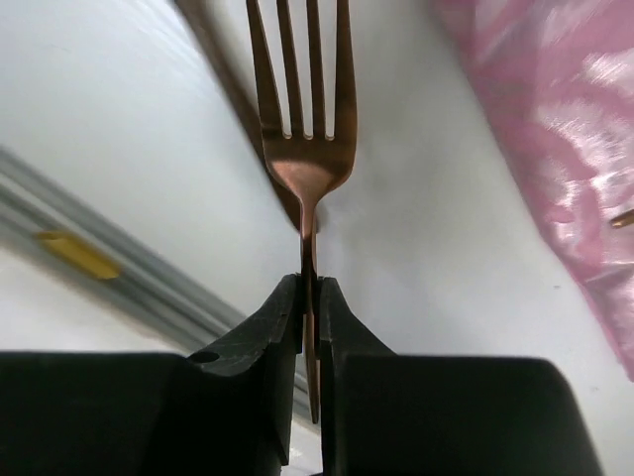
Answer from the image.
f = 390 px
The actual distance between the spot at [219, 240] and the spot at [194, 64] is close to 77 mm.
Of the spot at [201, 150] and the spot at [283, 255], the more remote from the camera is the spot at [283, 255].
By my estimate, the spot at [194, 64] is 130 mm from the camera.
Comparing the spot at [92, 30] and the spot at [494, 250], the more distant object is the spot at [494, 250].
Seen from the camera, the spot at [219, 240] lies at a depth of 179 mm.
The spot at [384, 187] is at a depth of 156 mm.
